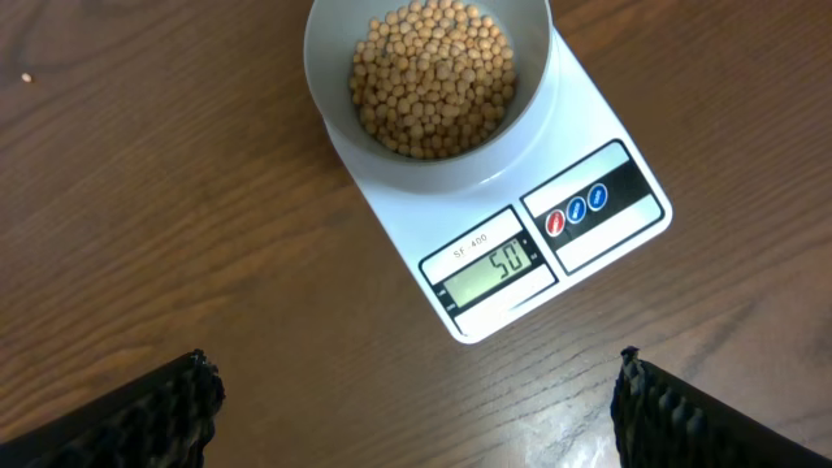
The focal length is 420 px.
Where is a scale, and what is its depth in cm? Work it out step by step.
Pixel: (507, 226)
Endpoints: (383, 228), (601, 96)
Apparent span = √((601 − 383)² + (228 − 96)²) = 255 px
Actual span ≈ 15.1 cm
Distance = focal length × actual span / apparent span = 420 × 15.1 / 255 = 24.9 cm
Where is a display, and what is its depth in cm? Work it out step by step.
Pixel: (498, 267)
Endpoints: (451, 295), (524, 251)
Apparent span = √((524 − 451)² + (295 − 251)²) = 85 px
Actual span ≈ 5.2 cm
Distance = focal length × actual span / apparent span = 420 × 5.2 / 85 = 25.7 cm
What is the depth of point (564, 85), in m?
0.249
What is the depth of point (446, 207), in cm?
25.7
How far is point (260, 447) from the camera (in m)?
0.292
